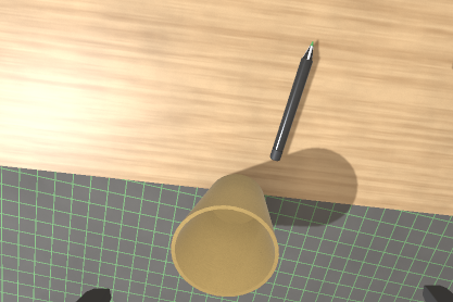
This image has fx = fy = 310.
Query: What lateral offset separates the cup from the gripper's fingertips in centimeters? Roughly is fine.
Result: Left 4 centimetres.
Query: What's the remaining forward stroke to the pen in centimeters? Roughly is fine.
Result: About 20 centimetres.
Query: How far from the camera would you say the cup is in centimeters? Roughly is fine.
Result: About 31 centimetres.
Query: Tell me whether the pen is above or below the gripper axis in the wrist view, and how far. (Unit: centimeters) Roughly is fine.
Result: Up 2 centimetres.
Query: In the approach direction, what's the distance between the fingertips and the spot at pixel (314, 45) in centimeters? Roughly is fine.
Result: About 21 centimetres.
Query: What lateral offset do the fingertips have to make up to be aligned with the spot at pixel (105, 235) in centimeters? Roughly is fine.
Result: Left 18 centimetres.
